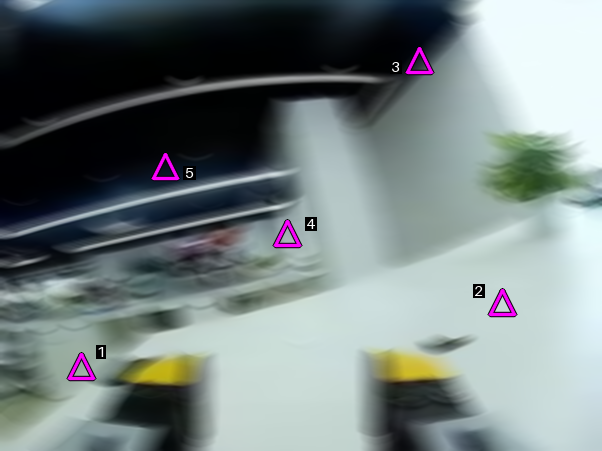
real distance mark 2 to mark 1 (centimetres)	281
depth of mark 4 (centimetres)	464
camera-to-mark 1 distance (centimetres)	179
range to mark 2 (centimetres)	37
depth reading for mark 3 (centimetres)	249
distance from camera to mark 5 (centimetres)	372
